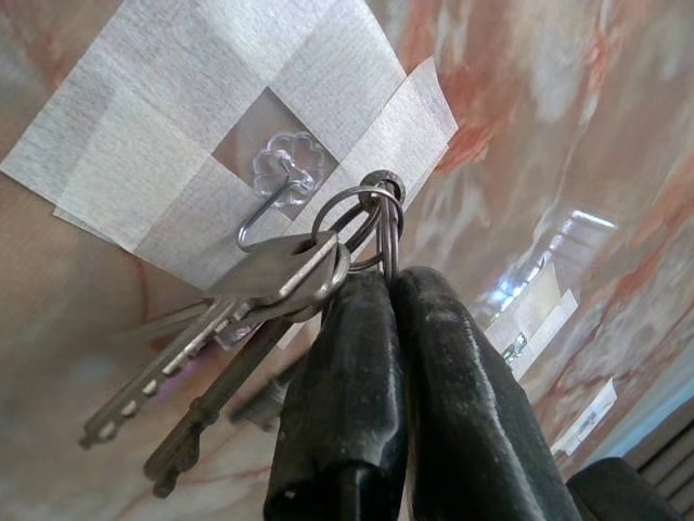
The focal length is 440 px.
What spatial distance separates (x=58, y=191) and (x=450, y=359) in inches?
3.57

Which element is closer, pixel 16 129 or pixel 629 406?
pixel 16 129

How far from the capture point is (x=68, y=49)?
86 millimetres

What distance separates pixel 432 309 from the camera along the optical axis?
76 millimetres

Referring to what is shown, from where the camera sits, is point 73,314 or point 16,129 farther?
point 73,314

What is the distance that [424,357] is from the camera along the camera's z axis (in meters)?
0.07

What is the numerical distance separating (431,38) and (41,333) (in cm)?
13.3

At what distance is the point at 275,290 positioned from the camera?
9.6 centimetres

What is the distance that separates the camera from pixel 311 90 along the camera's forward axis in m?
0.12

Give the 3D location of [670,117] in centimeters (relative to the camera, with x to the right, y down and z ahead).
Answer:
(16.9, -7.2, 22.7)

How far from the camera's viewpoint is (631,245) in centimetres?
28.5

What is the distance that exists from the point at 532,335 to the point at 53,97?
0.862 feet

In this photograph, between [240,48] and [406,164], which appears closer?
[240,48]

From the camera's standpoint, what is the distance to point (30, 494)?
12.7 centimetres

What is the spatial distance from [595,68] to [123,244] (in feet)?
0.61

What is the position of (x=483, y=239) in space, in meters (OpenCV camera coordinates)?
(0.059, -0.007, 0.191)

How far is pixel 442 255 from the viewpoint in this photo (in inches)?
7.16
